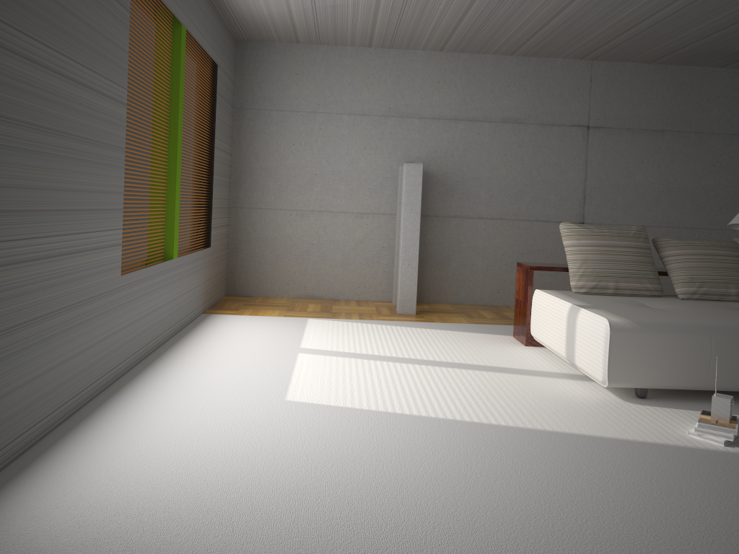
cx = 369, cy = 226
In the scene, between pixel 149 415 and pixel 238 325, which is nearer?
pixel 149 415

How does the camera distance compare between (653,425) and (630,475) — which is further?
(653,425)

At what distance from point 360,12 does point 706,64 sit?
4558 mm

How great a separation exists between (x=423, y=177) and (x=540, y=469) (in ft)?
17.5

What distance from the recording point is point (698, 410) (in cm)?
398

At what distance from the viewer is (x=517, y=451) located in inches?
124

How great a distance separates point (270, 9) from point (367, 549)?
5.57m

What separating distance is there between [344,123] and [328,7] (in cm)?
179

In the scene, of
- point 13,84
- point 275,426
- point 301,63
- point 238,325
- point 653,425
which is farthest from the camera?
point 301,63

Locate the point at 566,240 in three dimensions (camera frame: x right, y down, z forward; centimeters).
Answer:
(173, 13, 562)

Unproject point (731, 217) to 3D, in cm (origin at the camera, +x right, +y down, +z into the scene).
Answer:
(464, -11, 817)

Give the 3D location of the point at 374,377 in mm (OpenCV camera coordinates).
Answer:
(37, 1043, 4386)

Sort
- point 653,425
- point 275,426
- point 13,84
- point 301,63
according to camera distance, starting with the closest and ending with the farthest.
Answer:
point 13,84 < point 275,426 < point 653,425 < point 301,63

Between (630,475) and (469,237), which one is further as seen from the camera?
(469,237)

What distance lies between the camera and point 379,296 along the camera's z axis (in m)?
8.00

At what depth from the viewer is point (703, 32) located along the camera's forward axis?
664 centimetres

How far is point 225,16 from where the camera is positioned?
6.86 metres

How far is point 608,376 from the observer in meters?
4.06

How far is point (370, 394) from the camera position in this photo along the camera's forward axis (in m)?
3.99

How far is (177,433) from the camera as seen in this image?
318 cm

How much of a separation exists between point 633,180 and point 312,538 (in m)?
7.06

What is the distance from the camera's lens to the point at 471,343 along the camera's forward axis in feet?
18.6

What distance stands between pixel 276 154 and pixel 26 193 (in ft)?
17.0
